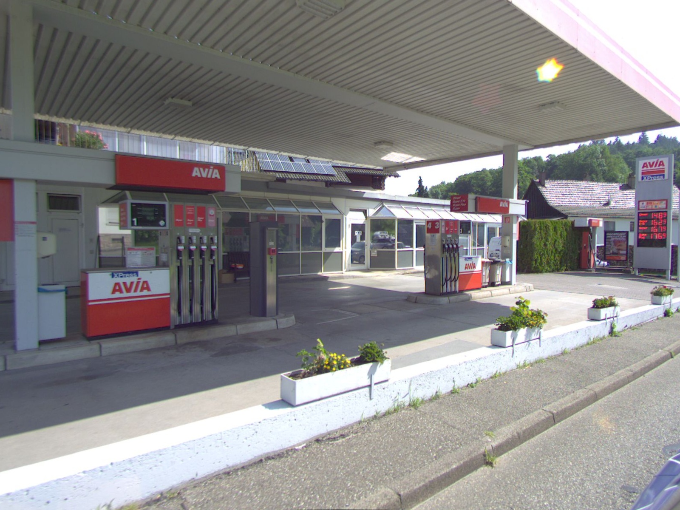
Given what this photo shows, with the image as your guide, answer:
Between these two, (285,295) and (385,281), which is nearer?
(285,295)

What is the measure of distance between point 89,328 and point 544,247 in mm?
19879

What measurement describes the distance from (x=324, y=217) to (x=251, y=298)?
9248mm

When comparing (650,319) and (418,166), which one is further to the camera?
(418,166)

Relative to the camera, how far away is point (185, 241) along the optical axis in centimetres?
1363

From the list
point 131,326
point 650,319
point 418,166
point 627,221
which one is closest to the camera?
point 131,326

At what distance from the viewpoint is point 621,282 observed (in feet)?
58.0

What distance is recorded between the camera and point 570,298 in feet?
37.6

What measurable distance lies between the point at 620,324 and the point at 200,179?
7.59 m

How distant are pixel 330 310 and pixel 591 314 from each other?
16.5 ft

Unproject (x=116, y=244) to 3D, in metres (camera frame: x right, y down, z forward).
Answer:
(-6.61, -0.30, 12.51)

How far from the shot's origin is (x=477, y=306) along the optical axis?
32.9 feet

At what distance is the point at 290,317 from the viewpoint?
25.6 feet

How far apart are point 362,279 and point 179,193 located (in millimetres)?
9788

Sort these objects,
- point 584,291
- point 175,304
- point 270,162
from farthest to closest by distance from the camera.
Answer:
point 270,162 > point 584,291 > point 175,304

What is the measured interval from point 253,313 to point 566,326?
230 inches

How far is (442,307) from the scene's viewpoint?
9.89 m

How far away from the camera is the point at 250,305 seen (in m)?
7.88

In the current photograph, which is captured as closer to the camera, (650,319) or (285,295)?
(650,319)

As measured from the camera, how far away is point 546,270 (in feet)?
67.6

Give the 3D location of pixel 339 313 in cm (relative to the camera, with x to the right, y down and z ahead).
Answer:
(-1, 122, 906)

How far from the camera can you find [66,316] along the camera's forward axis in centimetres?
587

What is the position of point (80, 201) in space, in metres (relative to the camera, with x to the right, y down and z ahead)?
(-7.61, -1.51, 12.45)
